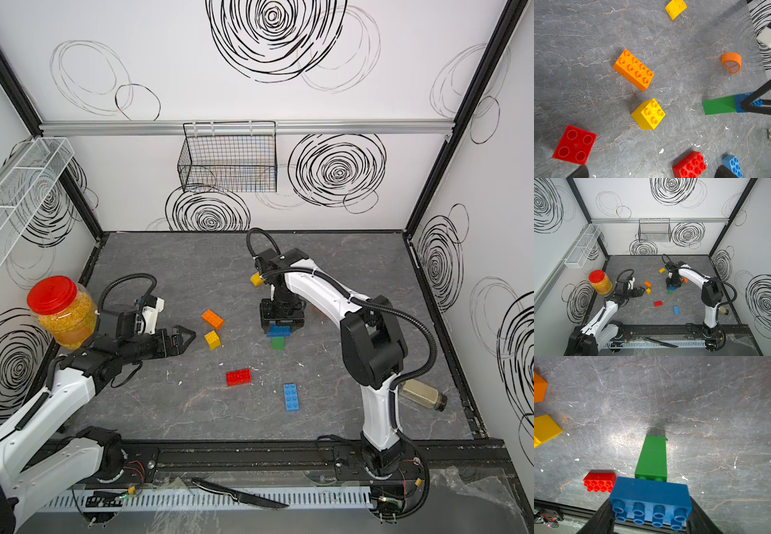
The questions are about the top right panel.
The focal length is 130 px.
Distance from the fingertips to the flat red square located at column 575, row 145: 91 millimetres.
